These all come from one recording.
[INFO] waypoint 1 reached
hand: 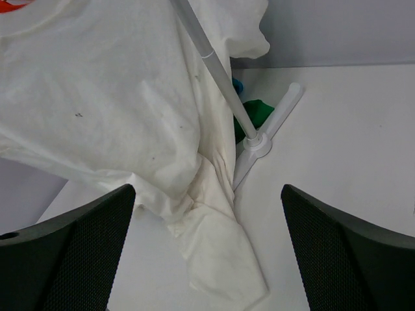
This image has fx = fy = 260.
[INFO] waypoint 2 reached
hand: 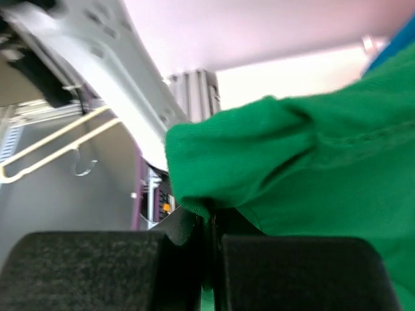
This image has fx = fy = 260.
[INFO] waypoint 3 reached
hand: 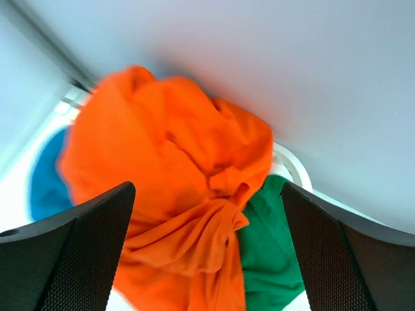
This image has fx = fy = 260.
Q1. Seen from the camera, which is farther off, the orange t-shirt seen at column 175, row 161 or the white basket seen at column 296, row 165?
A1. The white basket

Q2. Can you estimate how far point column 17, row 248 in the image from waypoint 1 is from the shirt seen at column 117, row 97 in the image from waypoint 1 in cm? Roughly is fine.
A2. 38 centimeters

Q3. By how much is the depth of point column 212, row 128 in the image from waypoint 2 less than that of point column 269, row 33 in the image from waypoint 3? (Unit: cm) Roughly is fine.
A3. 9 centimeters

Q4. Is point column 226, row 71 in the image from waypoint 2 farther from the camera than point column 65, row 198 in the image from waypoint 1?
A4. No

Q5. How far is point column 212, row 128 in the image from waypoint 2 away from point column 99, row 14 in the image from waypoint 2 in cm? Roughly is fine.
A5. 15 centimeters

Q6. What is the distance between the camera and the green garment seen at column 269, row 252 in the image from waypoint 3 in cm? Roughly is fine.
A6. 26 centimeters

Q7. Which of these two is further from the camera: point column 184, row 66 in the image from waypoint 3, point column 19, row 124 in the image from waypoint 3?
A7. Point column 19, row 124 in the image from waypoint 3

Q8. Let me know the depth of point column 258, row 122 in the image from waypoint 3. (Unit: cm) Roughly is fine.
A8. 30 centimeters

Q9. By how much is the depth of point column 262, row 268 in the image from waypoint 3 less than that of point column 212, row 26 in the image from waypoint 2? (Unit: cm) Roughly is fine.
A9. 26 centimeters

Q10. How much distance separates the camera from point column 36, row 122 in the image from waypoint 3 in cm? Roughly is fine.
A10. 49 centimeters

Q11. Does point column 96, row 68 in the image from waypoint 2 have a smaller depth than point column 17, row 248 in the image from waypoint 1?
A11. No

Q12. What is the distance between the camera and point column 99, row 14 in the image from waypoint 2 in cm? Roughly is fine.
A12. 18 centimeters

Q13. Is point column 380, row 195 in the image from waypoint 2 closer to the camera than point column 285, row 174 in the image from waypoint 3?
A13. Yes

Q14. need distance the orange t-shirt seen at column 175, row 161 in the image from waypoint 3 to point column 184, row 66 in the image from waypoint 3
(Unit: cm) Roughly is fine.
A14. 12 centimeters

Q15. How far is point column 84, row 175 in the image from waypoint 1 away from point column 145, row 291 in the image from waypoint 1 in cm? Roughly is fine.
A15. 25 centimeters

